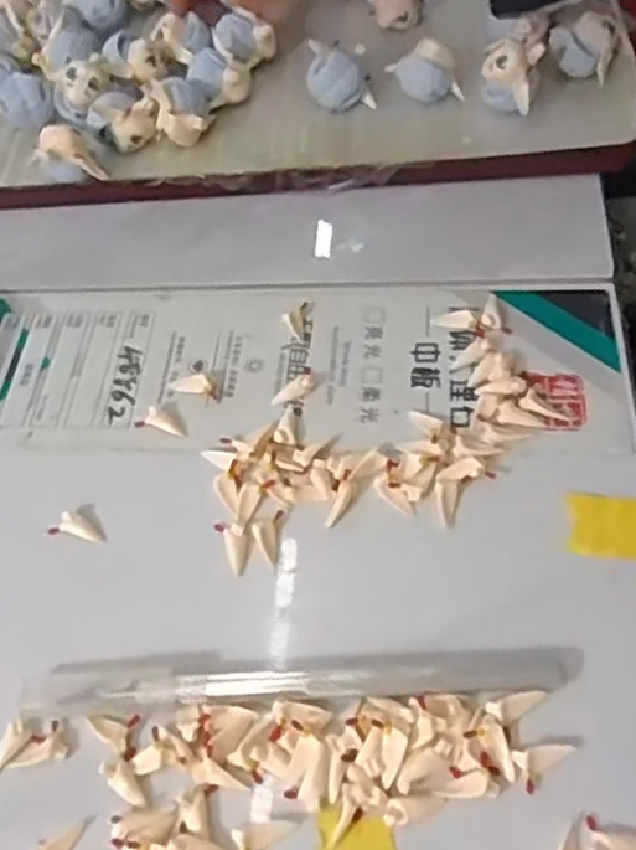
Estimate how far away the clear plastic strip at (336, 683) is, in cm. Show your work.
Opposite edges: (23, 690), (581, 663)
Actual size ≈ 15.7 cm
Apparent size = √((581 − 23)² + (690 − 663)²) = 559 px
Focal length ≈ 850 px
Depth = focal length × actual size / apparent size = 850 × 15.7 / 559 = 23.9 cm
